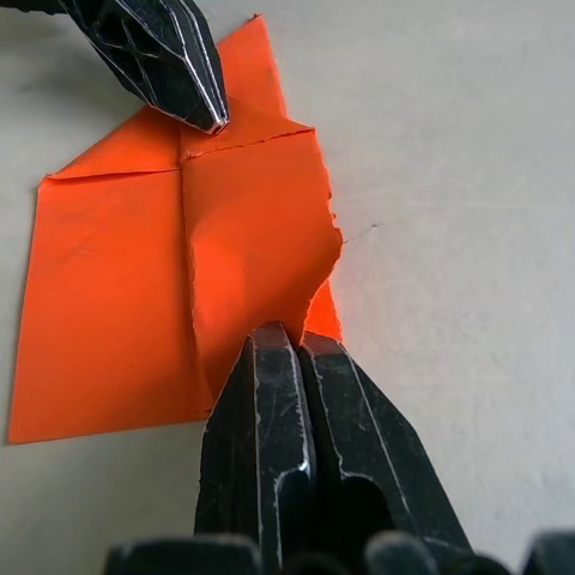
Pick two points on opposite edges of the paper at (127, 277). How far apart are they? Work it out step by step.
Physical size ≈ 8.8 cm
Endpoints: (19, 342), (322, 163)
Apparent size = √((322 - 19)² + (342 - 163)²) = 352 px
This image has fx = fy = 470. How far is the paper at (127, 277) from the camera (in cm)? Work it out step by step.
Distance from the camera = focal length × physical size / apparent size = 470 × 8.8 / 352 = 11.8 cm
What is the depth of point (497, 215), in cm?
11.8
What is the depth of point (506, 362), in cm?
10.0
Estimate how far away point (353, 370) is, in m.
0.08
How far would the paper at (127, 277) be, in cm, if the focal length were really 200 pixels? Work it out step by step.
Distance from the camera = focal length × physical size / apparent size = 200 × 8.8 / 352 = 5.0 cm
